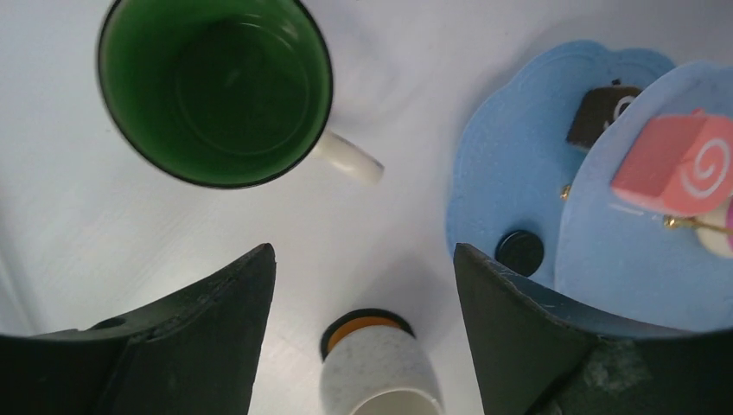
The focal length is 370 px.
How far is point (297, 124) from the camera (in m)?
0.271
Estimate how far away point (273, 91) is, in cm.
26.5
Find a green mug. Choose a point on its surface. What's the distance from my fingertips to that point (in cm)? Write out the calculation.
Where the fingertips would meet: at (364, 253), depth ≈ 14.9 cm
Green mug: at (216, 86), depth ≈ 25.9 cm
Ahead = object depth - fingertip depth = 25.9 - 14.9 = 11.0 cm
Right of the fingertips ≈ -10.5 cm
Down from the fingertips ≈ -10.3 cm
Distance = √(ahead² + right² + down²) = √(11.0² + (-10.5)² + (-10.3)²) = 18.4 cm
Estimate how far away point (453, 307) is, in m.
0.354
